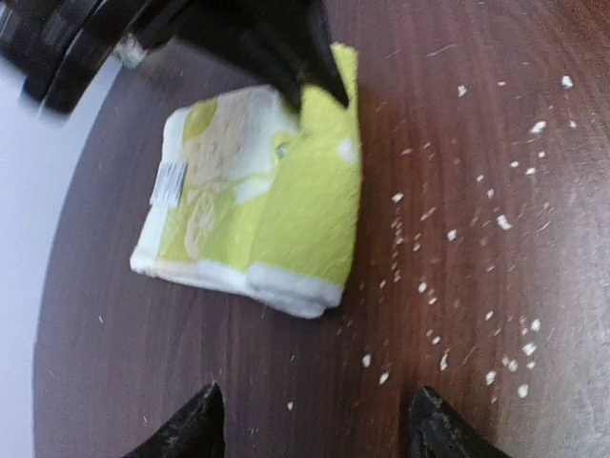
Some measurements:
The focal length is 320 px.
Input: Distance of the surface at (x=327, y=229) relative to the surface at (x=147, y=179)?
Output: ~8.7in
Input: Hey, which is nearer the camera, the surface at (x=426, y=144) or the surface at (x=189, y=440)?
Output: The surface at (x=189, y=440)
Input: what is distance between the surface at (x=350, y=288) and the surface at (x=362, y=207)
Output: ~1.4in
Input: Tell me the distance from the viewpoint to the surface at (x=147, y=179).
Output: ~10.3in
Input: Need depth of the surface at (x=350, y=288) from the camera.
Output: ~5.2in
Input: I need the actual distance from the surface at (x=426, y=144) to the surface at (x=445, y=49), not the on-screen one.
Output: ~2.5in
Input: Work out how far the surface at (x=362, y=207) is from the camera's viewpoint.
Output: ~5.6in
